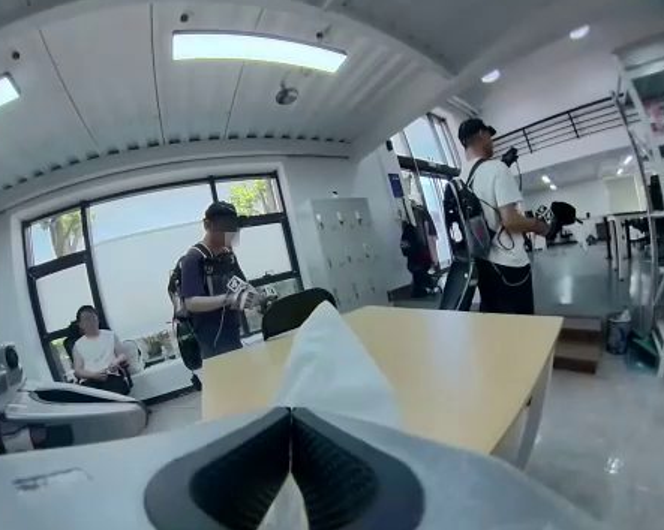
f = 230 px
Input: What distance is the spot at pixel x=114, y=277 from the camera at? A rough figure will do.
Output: 187 centimeters
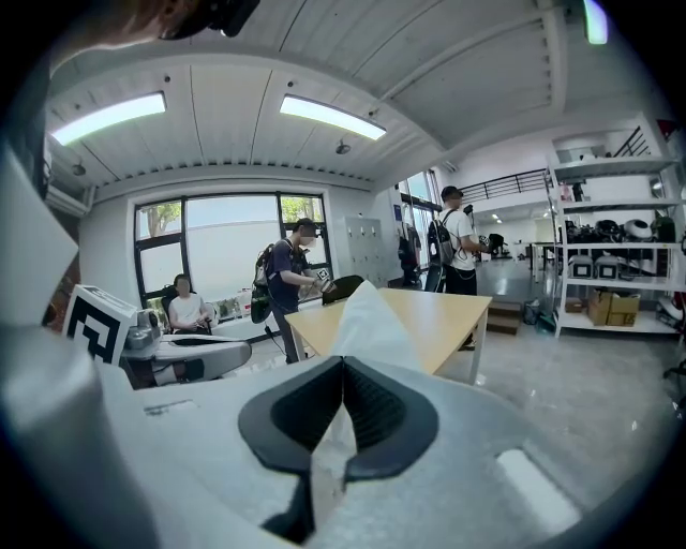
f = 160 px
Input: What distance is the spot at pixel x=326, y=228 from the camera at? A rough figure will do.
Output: 321 centimeters
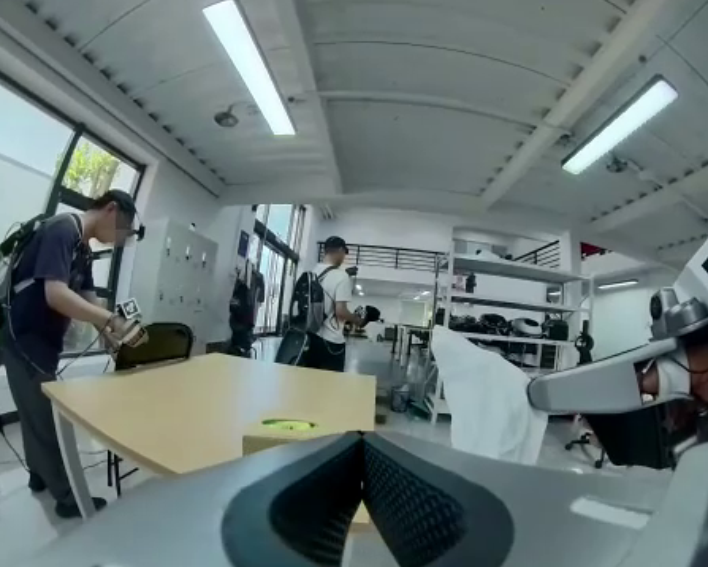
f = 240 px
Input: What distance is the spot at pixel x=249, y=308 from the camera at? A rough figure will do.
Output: 339 centimeters
